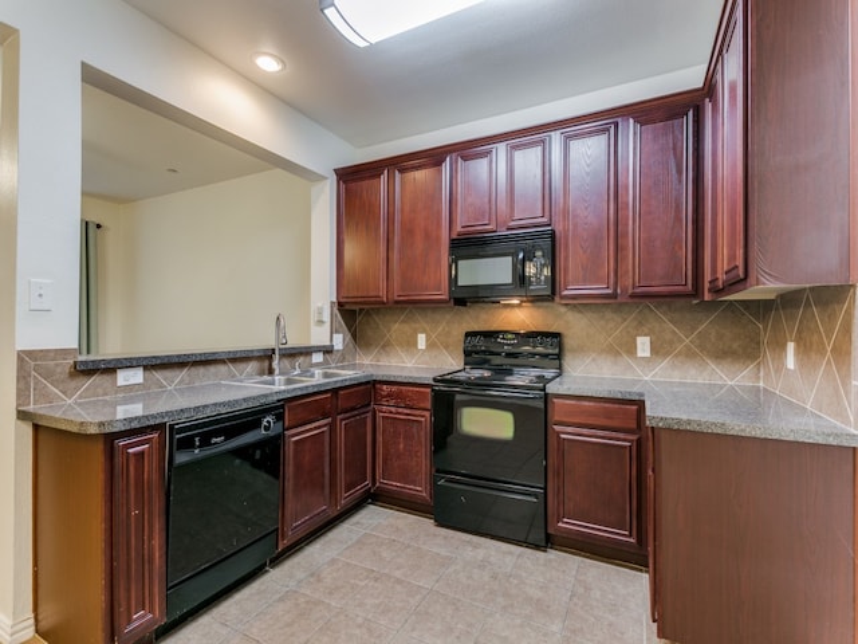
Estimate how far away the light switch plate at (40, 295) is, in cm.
166.0
